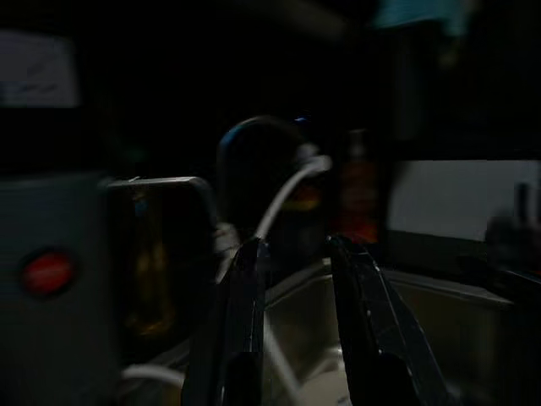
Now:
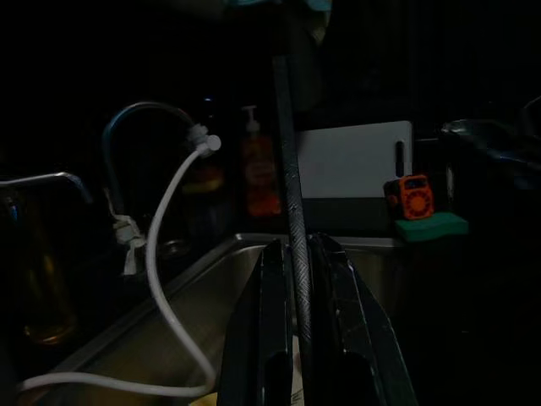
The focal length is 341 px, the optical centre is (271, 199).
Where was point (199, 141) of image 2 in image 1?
[307, 160]
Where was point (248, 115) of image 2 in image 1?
[353, 139]
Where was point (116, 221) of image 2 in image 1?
[215, 229]
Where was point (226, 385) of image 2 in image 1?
on the gripper
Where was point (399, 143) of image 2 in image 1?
[522, 184]
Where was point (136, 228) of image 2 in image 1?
[235, 238]
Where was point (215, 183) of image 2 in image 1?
[311, 204]
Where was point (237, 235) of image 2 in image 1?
[324, 259]
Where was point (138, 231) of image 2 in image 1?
[237, 241]
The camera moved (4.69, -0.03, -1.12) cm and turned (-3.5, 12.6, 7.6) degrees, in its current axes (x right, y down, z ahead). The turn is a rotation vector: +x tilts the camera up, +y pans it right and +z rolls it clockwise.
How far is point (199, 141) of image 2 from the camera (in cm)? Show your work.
In image 1: (307, 160)
Lens distortion: small
Without the rotation = (307, 160) rotated by (3.5, -12.6, -7.6) degrees = (225, 139)
Parallax in x = 225 - 199 = 26 px
Pixels from centre = 225 - 271 = -46 px
Depth = (focal length * move right - pixels from centre * move ahead) / parallax = (341 * 4.69 - (-46) * (-1.12)) / 26 = (1599.29 - 51.52) / 26 = 1547.77 / 26 = 59.5 cm
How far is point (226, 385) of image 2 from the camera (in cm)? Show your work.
In image 1: it moves with the camera, so can't triangulate
Depth: about 6.3 cm
